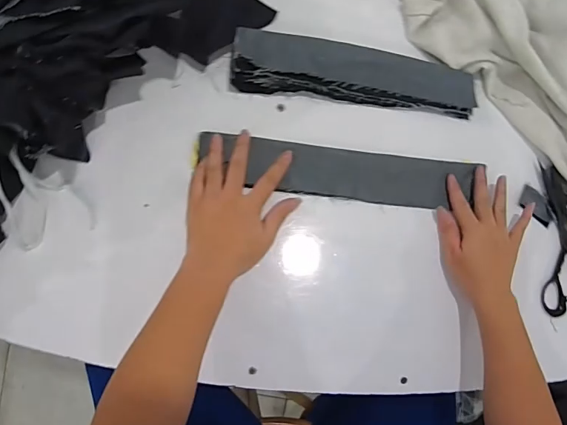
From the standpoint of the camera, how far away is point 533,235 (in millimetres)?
541

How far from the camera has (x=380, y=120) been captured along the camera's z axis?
550 millimetres

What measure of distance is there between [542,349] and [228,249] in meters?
0.422

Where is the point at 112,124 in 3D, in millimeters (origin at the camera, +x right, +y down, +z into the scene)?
(-208, -103, 519)

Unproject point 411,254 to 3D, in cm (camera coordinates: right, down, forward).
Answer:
(14.9, 5.1, 51.7)

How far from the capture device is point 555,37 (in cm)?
52.5

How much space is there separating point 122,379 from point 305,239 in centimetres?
24.7

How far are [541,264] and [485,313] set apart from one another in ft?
0.480

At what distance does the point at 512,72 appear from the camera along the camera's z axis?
569mm

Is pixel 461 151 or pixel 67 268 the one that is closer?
pixel 67 268

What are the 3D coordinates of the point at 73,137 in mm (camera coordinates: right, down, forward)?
(-228, -76, 452)

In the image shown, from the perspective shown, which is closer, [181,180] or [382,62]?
[181,180]

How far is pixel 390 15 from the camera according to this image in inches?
23.60

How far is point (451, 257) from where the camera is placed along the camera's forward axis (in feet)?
1.640

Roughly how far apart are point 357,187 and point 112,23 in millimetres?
325

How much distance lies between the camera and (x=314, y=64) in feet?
1.801

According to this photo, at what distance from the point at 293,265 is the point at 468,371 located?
0.802ft

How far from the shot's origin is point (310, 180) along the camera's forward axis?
52.4 cm

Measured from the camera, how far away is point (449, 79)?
563 millimetres

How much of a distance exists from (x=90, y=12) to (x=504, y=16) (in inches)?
20.26

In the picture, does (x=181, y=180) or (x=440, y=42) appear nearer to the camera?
(x=181, y=180)
